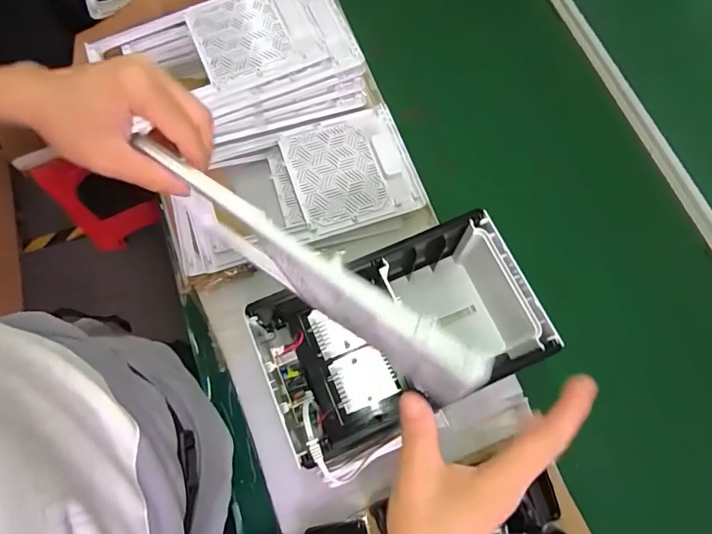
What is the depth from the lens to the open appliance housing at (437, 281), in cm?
62.6
